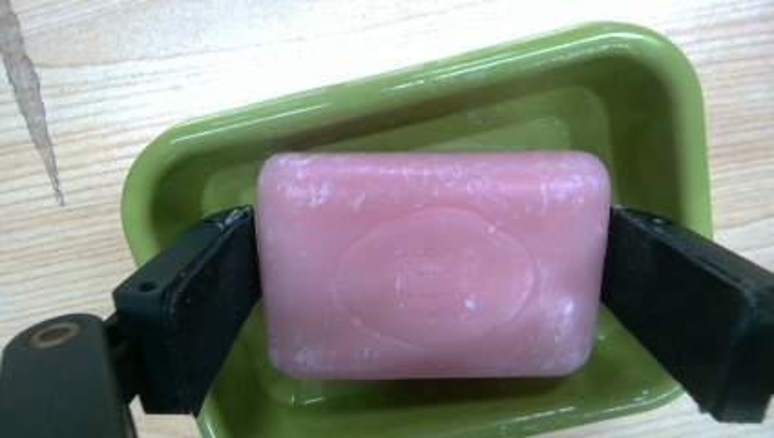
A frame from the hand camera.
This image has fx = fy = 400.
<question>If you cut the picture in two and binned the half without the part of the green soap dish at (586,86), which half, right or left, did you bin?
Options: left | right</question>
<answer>left</answer>
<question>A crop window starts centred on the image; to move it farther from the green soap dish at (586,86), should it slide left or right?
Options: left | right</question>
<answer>left</answer>
